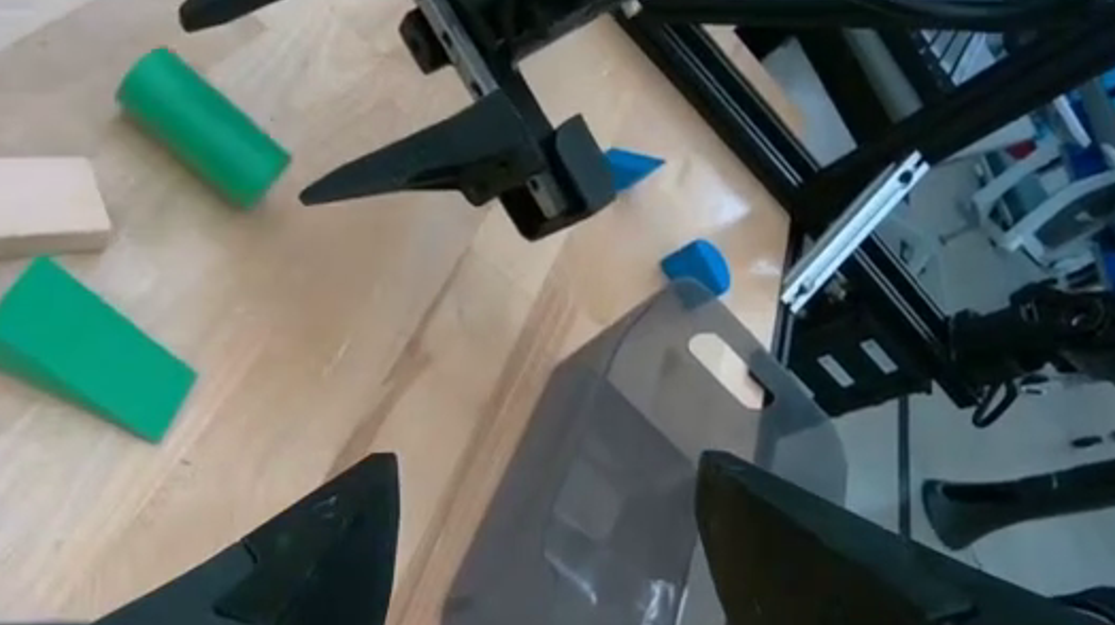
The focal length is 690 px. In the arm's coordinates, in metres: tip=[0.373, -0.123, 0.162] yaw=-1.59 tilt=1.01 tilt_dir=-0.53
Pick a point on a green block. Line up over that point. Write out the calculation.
Green block: at (56, 336)
Where the gripper would land: (206, 616)
Offset right in the picture: about -0.065 m
Offset up in the picture: about 0.073 m
Picture right, in the arm's axes = (cos(yaw), sin(yaw)) = (cos(-1.59), sin(-1.59)) = (-0.019, -1.000)
Picture up, in the arm's axes = (-sin(yaw), cos(yaw)) = (1.000, -0.019)
Move = offset right * picture right + offset up * picture up = -0.065 * (-0.019, -1.000) + 0.073 * (1.000, -0.019) = (0.074, 0.064) m
New position = tip + move = (0.373, -0.123) + (0.074, 0.064) = (0.447, -0.059) m
Distance to move = sqrt(0.074^2 + 0.064^2) = 0.098 m
Lined up to begin with (within 0.02 m)? 0.098 >= 0.02, so no
